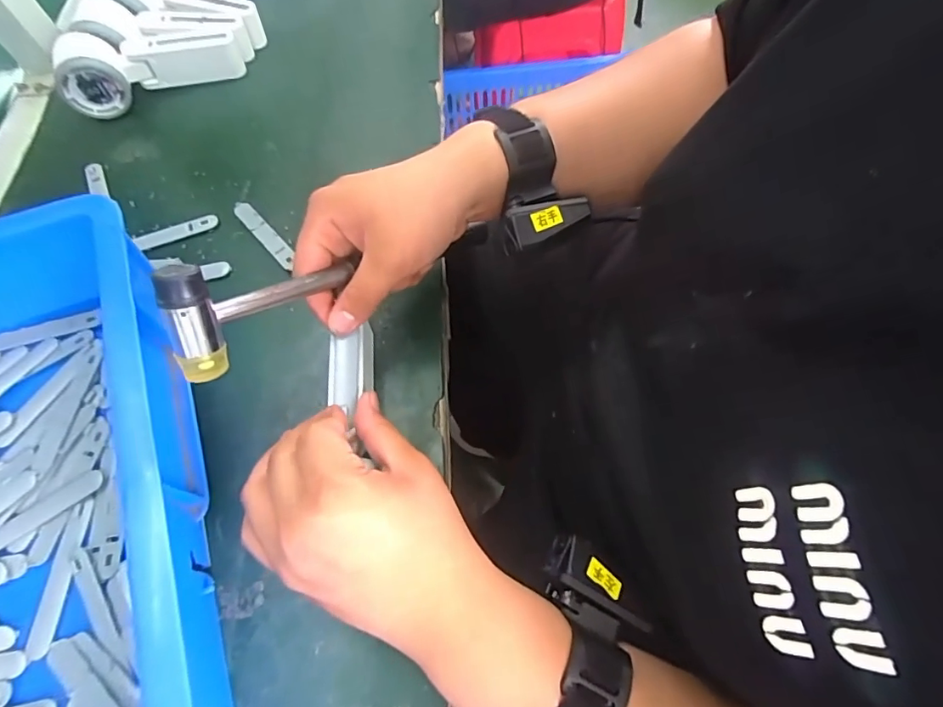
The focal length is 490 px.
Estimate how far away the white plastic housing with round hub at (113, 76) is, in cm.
49.2
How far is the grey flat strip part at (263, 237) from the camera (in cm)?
42.7
